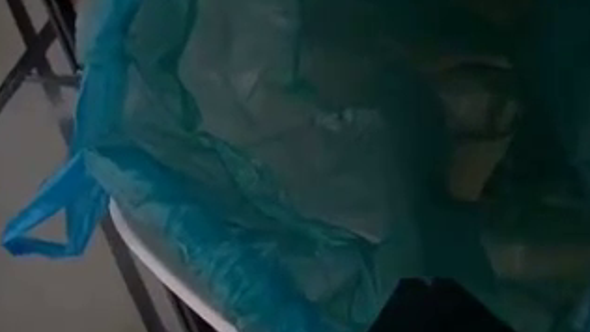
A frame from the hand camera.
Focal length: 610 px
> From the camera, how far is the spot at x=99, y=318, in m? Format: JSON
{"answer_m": 1.946}
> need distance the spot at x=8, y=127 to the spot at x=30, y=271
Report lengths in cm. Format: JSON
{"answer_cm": 49.5}
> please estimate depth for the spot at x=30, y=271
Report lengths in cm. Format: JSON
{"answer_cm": 216.6}
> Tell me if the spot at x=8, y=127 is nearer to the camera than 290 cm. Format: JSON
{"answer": true}
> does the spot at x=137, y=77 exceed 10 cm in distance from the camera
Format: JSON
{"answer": true}
